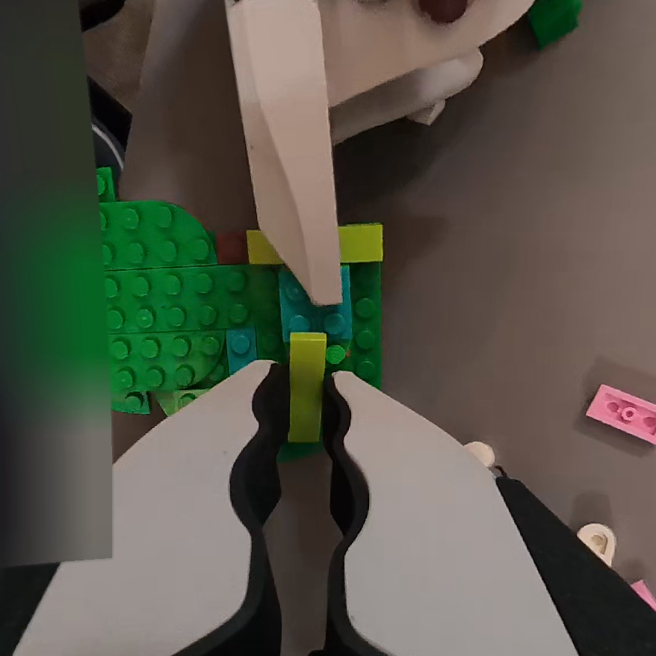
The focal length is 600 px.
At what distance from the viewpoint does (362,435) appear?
0.334ft

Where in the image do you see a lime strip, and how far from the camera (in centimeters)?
[364,245], 14.2 centimeters

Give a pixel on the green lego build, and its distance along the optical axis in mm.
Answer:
(166,311), 152 mm

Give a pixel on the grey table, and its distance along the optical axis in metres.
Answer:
(558, 264), 0.159 metres

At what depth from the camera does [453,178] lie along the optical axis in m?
0.180

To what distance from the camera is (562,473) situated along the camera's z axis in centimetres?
14.5

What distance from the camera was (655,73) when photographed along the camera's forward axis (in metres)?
0.158

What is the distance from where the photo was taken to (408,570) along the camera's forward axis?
2.95 inches

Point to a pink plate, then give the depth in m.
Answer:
[629, 415], 0.138 m

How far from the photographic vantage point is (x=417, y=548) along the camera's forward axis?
0.078m

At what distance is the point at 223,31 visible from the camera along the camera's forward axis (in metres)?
0.246

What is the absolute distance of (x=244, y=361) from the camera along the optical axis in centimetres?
14.7
